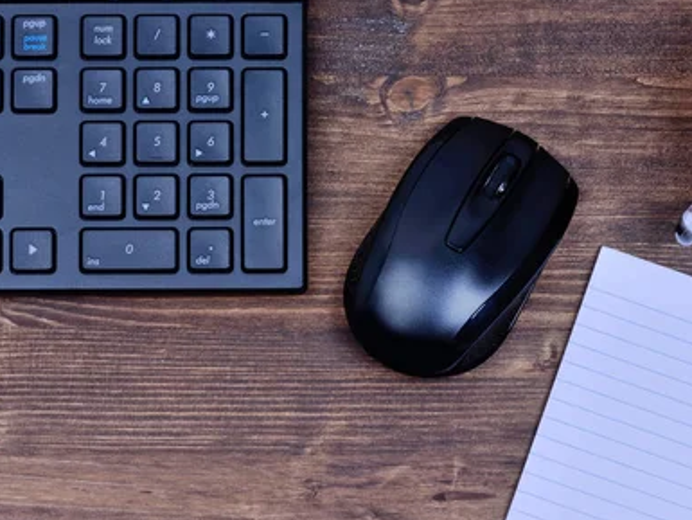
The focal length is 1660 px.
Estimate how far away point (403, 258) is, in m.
0.602
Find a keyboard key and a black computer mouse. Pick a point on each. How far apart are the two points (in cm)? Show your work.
Keyboard key: pixel (130, 251), depth ~ 62.1 cm
Black computer mouse: pixel (457, 249), depth ~ 60.1 cm
Gap in the image plane ~ 12.3 cm
Depth gap = 62.1 - 60.1 = 2.0 cm
Straight-line distance = sqrt(gap in the image plane**2 + depth gap**2) = sqrt(12.3**2 + 2.0**2) = 12.5 cm
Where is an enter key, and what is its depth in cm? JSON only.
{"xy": [265, 224], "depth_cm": 62.1}
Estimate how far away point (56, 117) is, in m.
0.623
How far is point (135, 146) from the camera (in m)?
0.621
